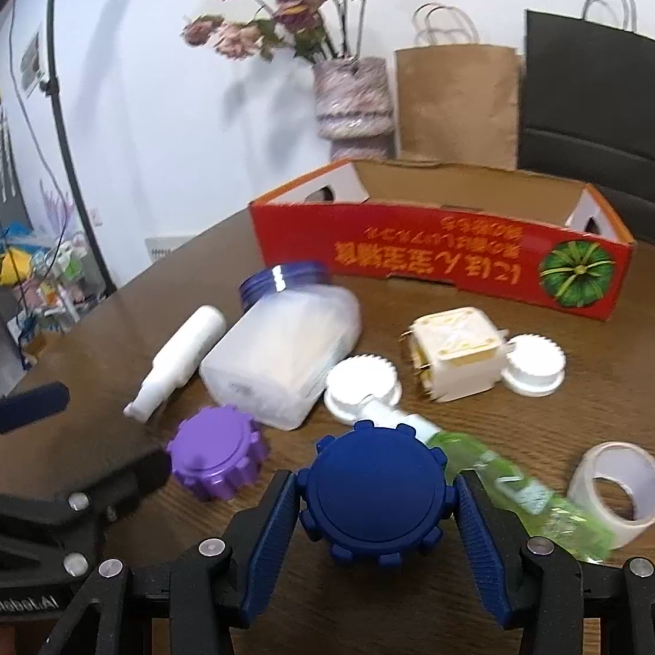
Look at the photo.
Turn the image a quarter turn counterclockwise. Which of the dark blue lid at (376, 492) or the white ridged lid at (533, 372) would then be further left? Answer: the white ridged lid
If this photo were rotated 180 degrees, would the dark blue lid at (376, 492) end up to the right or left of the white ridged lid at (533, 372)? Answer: right
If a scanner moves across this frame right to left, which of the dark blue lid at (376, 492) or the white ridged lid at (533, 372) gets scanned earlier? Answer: the white ridged lid
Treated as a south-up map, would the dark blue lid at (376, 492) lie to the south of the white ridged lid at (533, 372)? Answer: no
